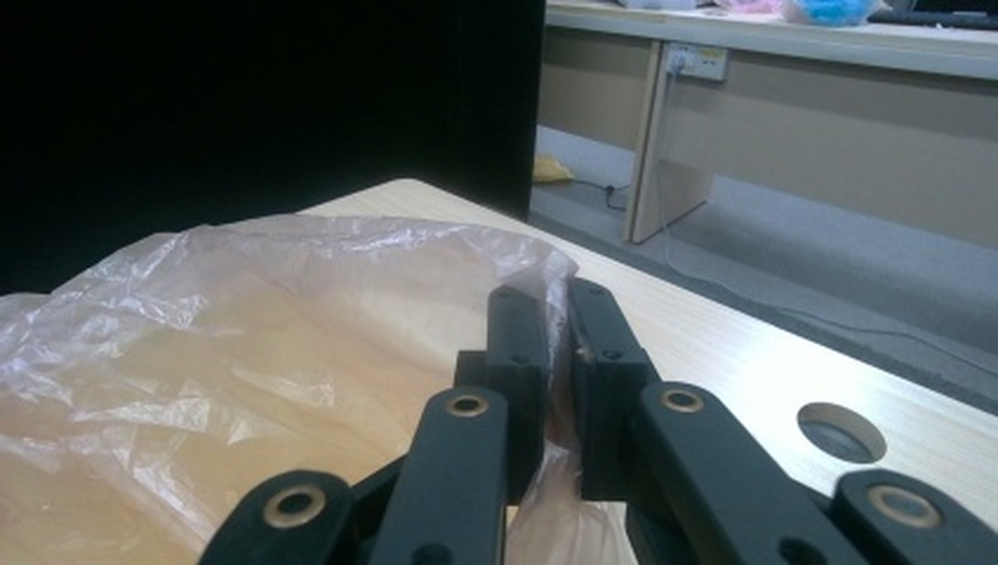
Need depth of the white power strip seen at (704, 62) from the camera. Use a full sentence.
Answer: The white power strip seen at (704, 62) has a depth from the camera of 1448 mm.
